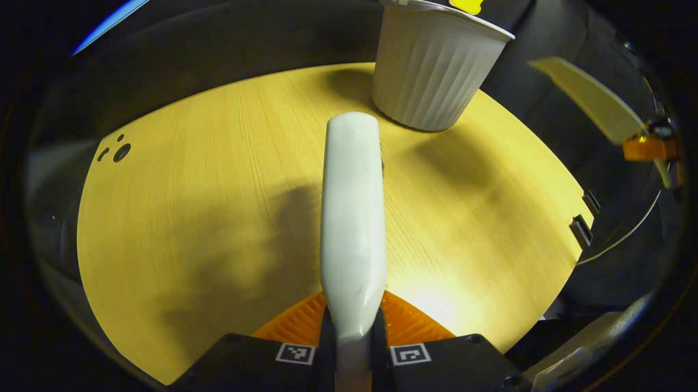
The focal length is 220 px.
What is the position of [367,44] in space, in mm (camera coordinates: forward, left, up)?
(367, -40, 370)

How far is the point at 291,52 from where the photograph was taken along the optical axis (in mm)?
324

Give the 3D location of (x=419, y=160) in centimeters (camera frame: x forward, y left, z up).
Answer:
(28.1, -9.4, 5.5)

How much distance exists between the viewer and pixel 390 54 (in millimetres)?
232

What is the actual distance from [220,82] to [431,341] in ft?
1.59

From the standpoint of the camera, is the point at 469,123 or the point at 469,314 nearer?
the point at 469,314

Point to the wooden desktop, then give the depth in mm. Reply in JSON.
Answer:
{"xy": [186, 214], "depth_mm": 197}

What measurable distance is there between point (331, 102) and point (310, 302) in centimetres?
31.6

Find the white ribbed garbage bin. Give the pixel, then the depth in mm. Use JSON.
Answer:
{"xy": [433, 67], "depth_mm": 212}

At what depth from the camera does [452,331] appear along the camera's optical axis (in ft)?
0.57

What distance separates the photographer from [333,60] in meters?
0.38

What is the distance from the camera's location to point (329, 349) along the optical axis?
0.243 ft

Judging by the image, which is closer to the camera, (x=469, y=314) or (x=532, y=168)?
(x=469, y=314)

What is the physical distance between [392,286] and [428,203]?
11.7cm

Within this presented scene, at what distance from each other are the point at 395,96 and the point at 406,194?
0.16m

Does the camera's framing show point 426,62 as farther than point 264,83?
No

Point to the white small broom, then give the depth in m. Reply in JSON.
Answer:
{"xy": [354, 214], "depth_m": 0.110}

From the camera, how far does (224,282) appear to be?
17.6 cm

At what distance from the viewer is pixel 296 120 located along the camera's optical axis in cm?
28.7

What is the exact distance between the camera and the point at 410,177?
263 millimetres
